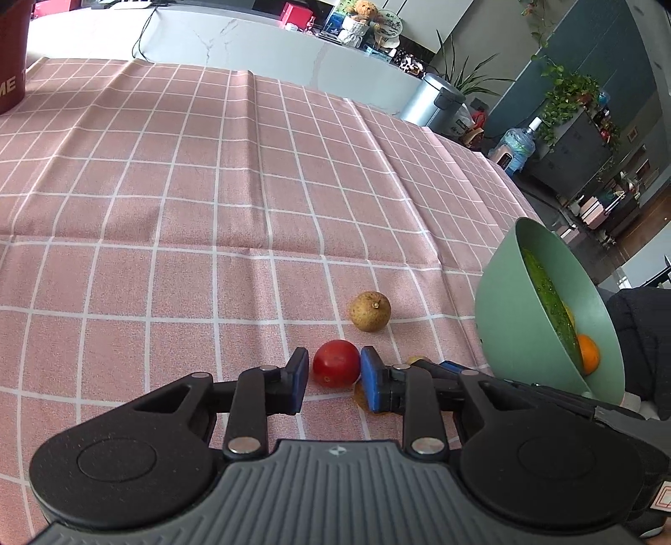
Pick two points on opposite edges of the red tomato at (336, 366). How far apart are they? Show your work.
Physical size ≈ 2.3 cm
Opposite edges: (336, 339), (336, 387)
Apparent size = 387 − 339 = 48 px
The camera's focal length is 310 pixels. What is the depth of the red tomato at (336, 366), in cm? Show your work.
Distance from the camera = focal length × physical size / apparent size = 310 × 2.3 / 48 = 14.9 cm
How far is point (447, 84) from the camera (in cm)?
131.5
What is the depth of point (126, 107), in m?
0.231
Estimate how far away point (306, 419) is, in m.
0.153
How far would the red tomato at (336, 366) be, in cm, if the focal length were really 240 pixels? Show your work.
Distance from the camera = focal length × physical size / apparent size = 240 × 2.3 / 48 = 11.5 cm
